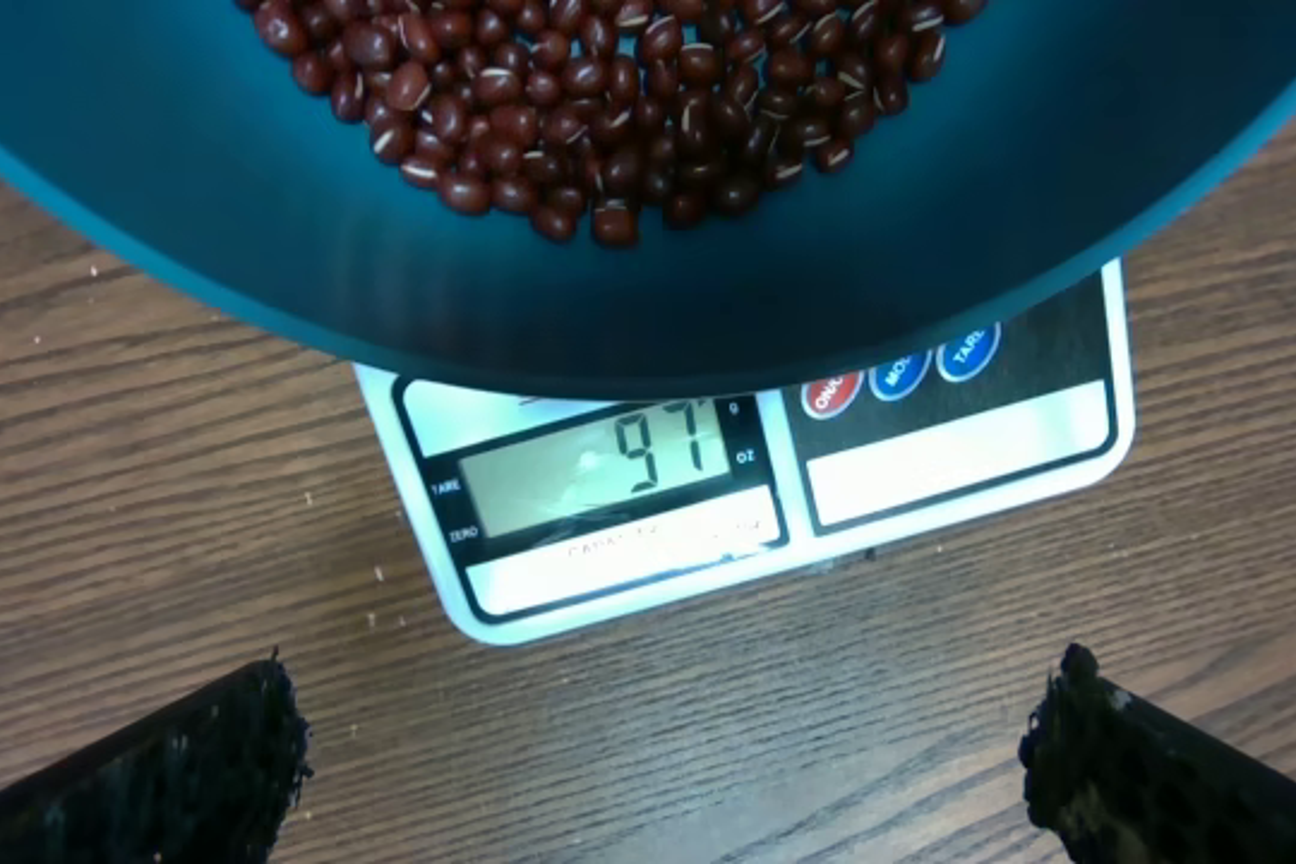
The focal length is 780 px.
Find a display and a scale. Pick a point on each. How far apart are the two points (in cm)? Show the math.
Display: pixel (625, 457), depth ≈ 15.8 cm
Scale: pixel (598, 507), depth ≈ 16.0 cm
Difference in the image plane ≈ 1.2 cm
Depth difference = 16.0 - 15.8 = 0.2 cm
Distance = √(difference in the image plane² + depth difference²) = √(1.2² + 0.2²) = 1.2 cm
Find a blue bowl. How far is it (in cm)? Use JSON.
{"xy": [123, 104], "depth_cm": 8.5}
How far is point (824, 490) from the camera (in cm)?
16.3
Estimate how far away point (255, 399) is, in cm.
16.9
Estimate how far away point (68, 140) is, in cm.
7.4
